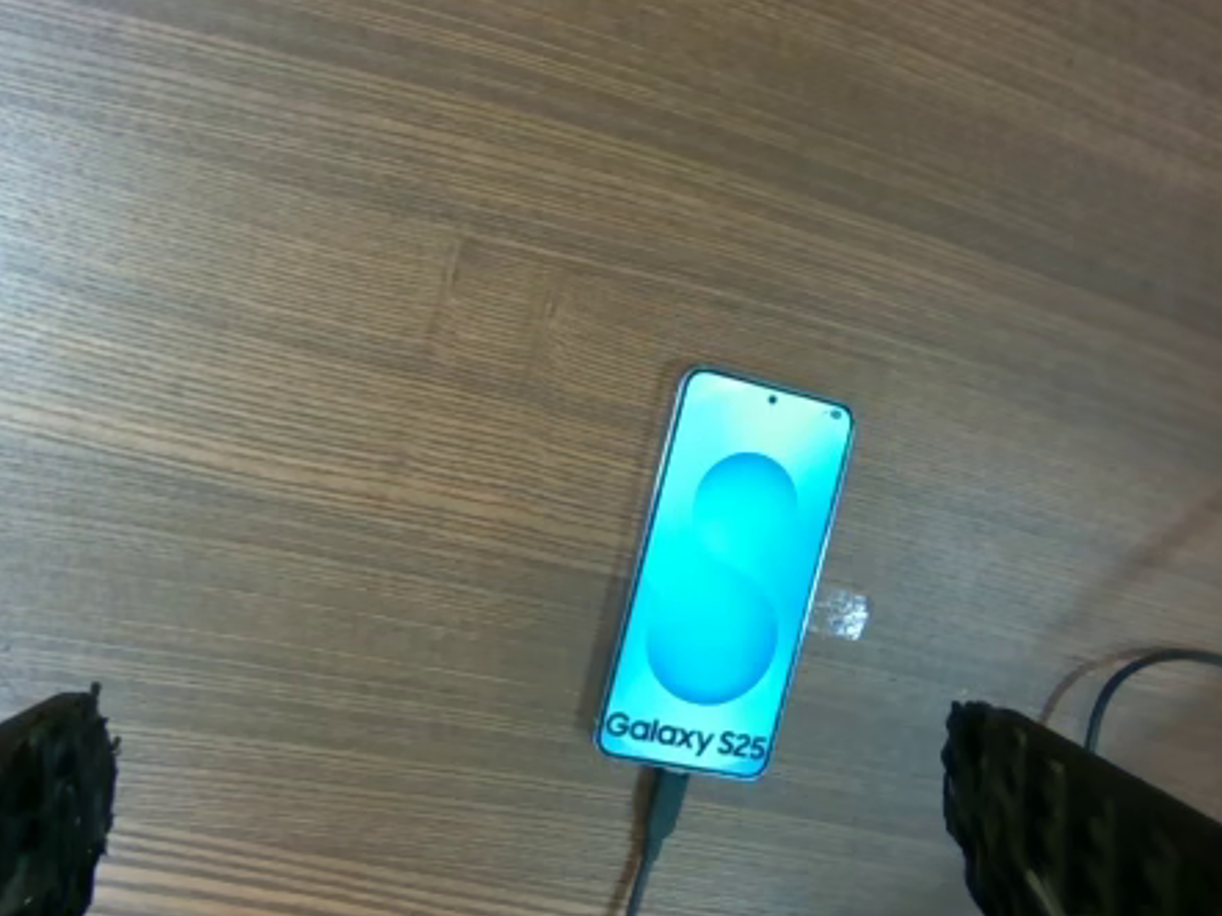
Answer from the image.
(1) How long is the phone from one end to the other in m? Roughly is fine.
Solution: 0.15
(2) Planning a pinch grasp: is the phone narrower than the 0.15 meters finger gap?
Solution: yes
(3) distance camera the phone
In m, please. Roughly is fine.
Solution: 0.33
